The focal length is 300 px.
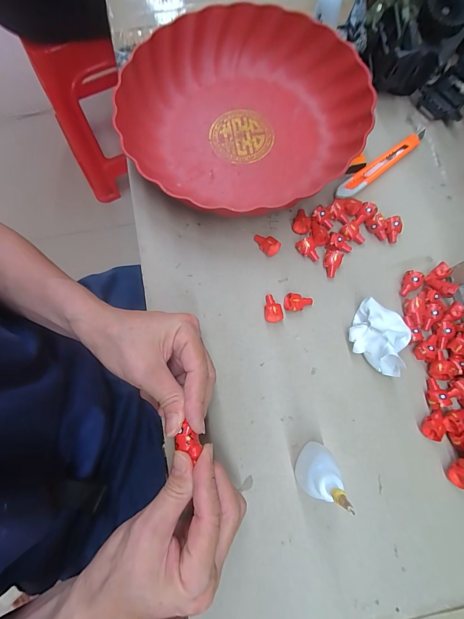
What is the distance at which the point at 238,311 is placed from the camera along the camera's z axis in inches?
11.15

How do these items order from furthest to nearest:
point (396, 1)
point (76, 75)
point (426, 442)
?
point (76, 75) → point (396, 1) → point (426, 442)

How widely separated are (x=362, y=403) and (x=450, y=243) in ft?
0.62

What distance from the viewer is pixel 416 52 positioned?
0.980 feet

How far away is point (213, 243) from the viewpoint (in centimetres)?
30.5

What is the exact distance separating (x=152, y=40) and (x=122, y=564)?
0.46 m

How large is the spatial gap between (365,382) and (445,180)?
24.3cm

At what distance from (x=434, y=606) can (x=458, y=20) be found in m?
0.51

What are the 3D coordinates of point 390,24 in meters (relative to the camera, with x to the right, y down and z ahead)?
(0.157, -0.283, 0.295)

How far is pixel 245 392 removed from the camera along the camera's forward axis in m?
0.27

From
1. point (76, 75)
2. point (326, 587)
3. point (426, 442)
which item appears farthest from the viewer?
point (76, 75)

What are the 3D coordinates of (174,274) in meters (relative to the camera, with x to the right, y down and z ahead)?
(-0.056, -0.035, 0.293)

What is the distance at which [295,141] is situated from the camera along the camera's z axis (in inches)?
13.25

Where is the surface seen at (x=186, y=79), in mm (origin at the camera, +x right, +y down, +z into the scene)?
(-52, -265, 343)

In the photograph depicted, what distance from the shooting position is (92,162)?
98.8cm

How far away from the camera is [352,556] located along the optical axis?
0.23 meters

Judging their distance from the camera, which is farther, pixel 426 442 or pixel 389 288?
pixel 389 288

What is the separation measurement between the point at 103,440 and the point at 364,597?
293 mm

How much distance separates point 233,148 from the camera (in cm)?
32.8

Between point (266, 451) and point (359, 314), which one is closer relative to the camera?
point (266, 451)

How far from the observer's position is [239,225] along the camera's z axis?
1.017 ft

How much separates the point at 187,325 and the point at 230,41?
0.33 m
